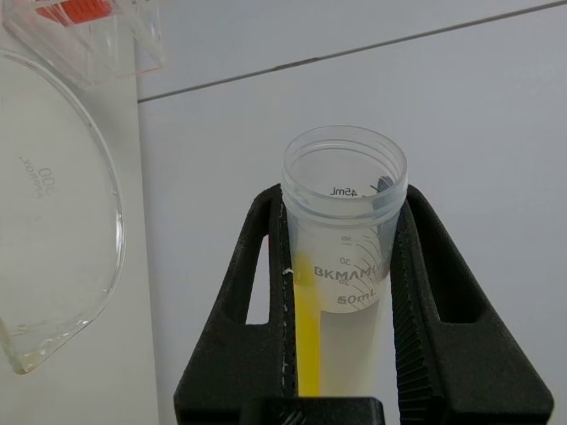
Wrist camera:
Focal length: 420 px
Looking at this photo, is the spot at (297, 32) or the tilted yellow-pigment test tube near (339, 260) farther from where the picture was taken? The spot at (297, 32) sits farther back.
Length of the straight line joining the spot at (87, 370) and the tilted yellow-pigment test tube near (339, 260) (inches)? Estimated: 10.1 inches.
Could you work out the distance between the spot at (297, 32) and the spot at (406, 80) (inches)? roughly 4.9 inches
